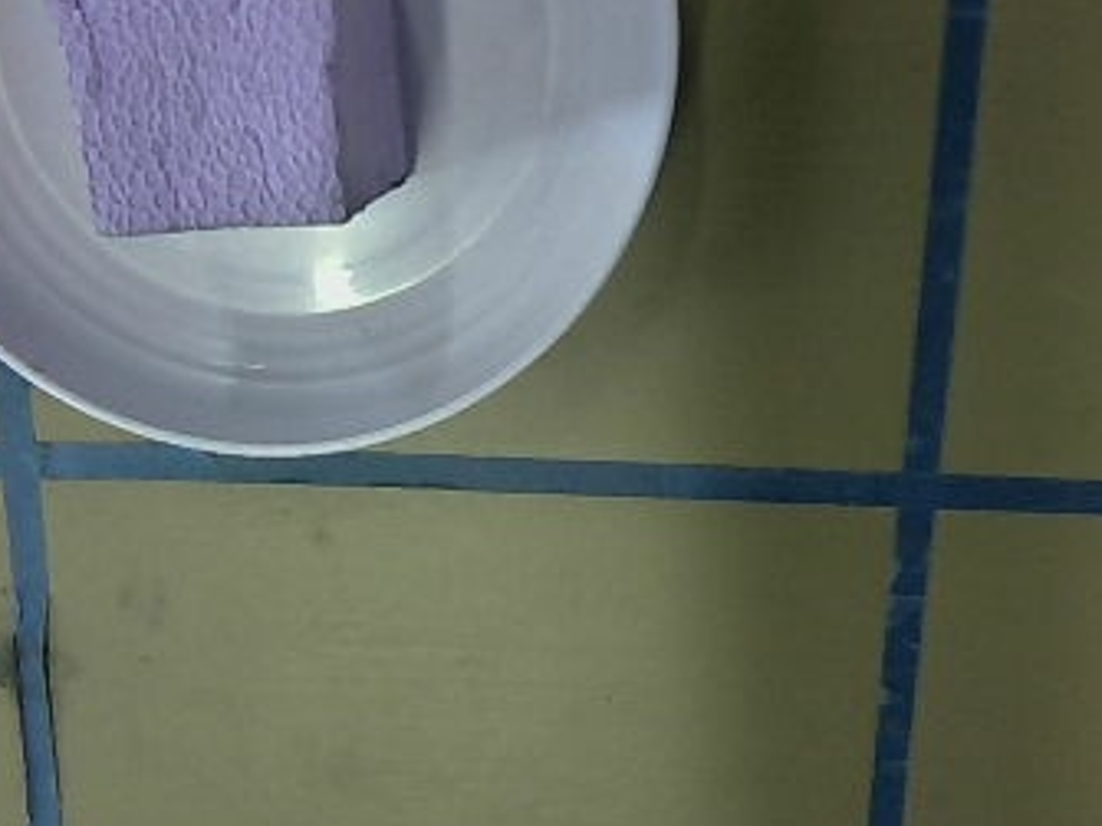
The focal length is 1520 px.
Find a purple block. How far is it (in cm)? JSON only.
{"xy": [231, 67], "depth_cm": 31.2}
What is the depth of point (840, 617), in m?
0.412
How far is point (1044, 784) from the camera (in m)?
0.424
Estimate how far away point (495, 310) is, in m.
0.377
